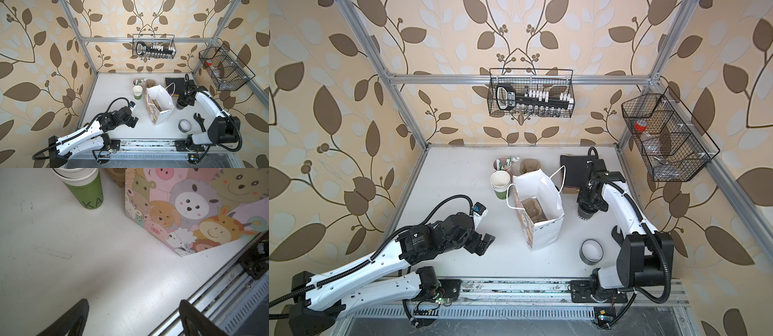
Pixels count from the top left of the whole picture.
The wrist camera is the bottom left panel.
Is the bag seen at (189, 204) still farther away than 4 cm along the line the tool tip is pointing? True or false?
Answer:
true
Homework: in the wrist camera image, how far above or below the gripper axis is the bag seen at (189, 204) (centimeters)?
Answer:
up: 8.4
For the bag seen at (189, 204), what's the left/right correction for the gripper (centimeters)?
Answer:
right: 8.6
